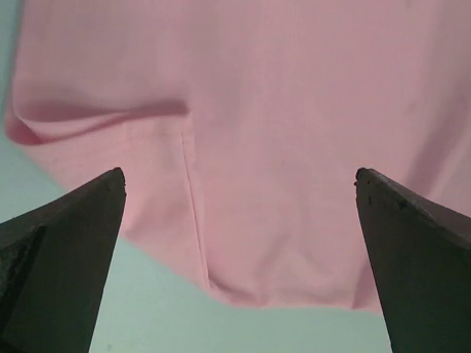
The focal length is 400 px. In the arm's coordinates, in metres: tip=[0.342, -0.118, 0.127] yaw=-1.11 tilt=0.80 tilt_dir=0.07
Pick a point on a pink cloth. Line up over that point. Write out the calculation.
Pink cloth: pixel (238, 43)
Spot straight below the gripper: (173, 132)
Gap right in the image ≈ 0.045 m
Gap up in the image ≈ 0.056 m
Image right, in the arm's axes = (cos(yaw), sin(yaw)) = (cos(-1.11), sin(-1.11)) = (0.445, -0.896)
Image up, in the arm's axes = (-sin(yaw), cos(yaw)) = (0.896, 0.445)
Move = gap right * image right + gap up * image up = 0.045 * (0.445, -0.896) + 0.056 * (0.896, 0.445) = (0.070, -0.015) m
Target = tip + move = (0.342, -0.118) + (0.070, -0.015) = (0.412, -0.133) m
Distance to move = sqrt(0.070^2 + (-0.015)^2) = 0.072 m
Lined up before moving (within 0.02 m)? 0.072 >= 0.02, so no
